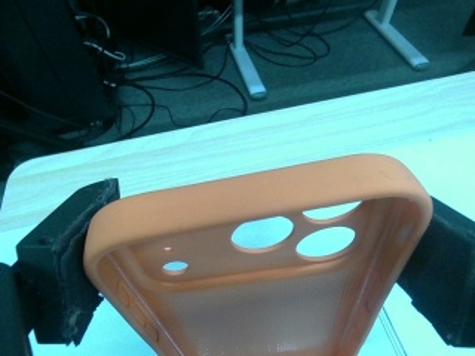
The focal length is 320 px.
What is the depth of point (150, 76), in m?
1.513
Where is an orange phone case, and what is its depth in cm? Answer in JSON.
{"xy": [214, 294], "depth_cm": 9.2}
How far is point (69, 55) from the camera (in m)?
1.077
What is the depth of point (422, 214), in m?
0.065
